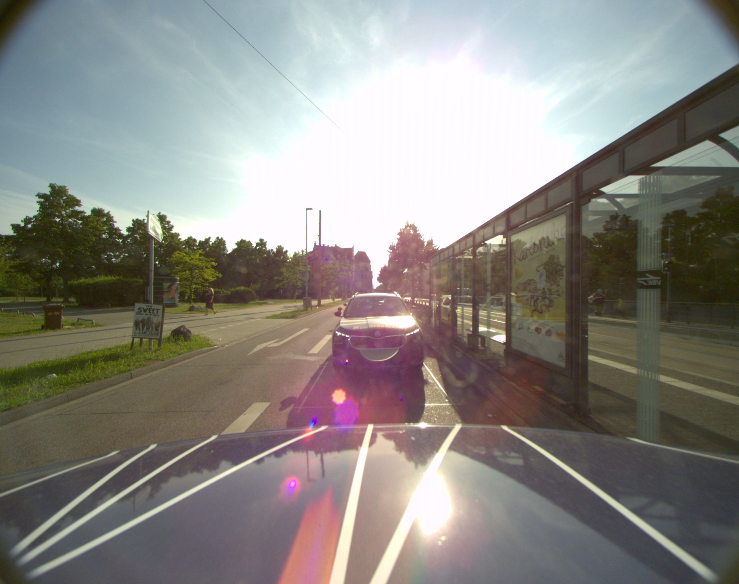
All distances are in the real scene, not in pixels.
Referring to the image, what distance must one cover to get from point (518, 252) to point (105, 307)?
31074mm

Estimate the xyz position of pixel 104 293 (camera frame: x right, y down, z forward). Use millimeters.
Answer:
(-22319, 111, 22088)

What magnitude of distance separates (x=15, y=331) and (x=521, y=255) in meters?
17.1

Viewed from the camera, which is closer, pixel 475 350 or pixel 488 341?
pixel 488 341

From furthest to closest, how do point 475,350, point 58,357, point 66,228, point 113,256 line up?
1. point 113,256
2. point 66,228
3. point 58,357
4. point 475,350

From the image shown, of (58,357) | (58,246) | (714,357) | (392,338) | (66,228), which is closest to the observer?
(392,338)

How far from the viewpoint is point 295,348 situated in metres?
8.14

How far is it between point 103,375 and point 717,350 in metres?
16.0

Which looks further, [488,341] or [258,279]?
[258,279]

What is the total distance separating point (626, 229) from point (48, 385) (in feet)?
32.8

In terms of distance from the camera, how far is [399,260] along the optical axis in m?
16.6

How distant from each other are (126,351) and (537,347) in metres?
9.29

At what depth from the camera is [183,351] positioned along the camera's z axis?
7175 mm

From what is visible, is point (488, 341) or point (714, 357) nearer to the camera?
point (488, 341)

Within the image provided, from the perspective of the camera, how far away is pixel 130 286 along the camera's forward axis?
23538 millimetres

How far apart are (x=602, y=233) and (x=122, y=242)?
2229 inches

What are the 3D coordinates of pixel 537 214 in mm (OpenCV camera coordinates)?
(2139, -982, 3290)

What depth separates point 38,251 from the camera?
28663 millimetres

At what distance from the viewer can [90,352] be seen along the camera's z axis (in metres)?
6.92

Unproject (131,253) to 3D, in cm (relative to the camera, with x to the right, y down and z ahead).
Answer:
(-3423, -549, 3762)

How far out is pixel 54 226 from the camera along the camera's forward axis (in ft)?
104

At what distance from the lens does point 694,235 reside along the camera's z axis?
18.9 m

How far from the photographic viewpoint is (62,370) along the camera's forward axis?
17.4 feet
